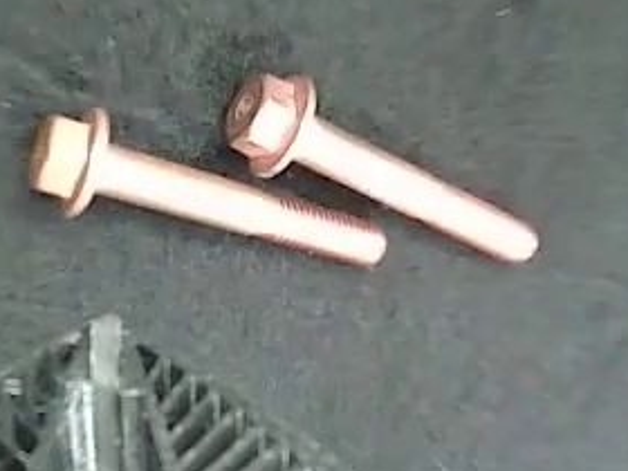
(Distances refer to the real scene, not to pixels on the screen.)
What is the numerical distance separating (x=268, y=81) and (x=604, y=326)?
0.299 feet

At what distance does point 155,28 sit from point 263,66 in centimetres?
2.1

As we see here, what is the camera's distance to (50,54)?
6.93 inches

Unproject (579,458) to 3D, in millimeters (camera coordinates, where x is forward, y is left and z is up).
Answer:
(230, -57, -48)

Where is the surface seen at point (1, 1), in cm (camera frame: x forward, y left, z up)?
(17.1, 5.4, 4.1)

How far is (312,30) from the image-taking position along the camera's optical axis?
0.185m

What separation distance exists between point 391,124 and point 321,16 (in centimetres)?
2.5

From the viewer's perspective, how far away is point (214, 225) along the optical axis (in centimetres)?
19.3

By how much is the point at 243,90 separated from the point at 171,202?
24 mm

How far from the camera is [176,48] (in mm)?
181

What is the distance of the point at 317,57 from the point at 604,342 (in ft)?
0.287

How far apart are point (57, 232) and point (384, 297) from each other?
6.6 centimetres

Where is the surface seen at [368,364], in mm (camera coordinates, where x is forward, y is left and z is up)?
(211, -11, -26)

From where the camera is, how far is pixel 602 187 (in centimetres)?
20.9

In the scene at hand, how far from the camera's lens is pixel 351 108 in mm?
192

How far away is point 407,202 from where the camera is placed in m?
0.194

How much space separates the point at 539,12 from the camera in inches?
7.62

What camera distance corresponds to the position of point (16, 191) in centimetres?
18.3
